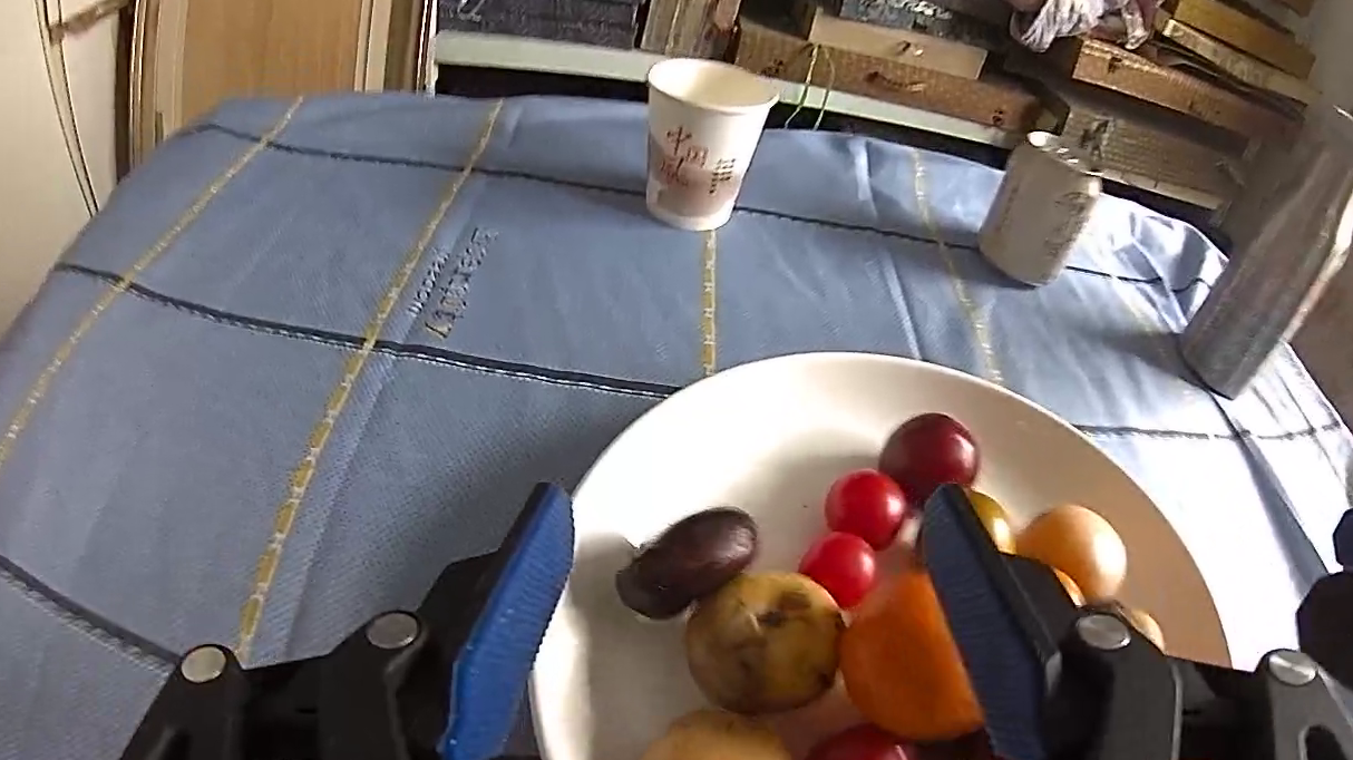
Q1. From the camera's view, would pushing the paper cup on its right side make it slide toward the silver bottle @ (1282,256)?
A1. no

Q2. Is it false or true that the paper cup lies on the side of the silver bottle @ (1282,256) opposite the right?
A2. true

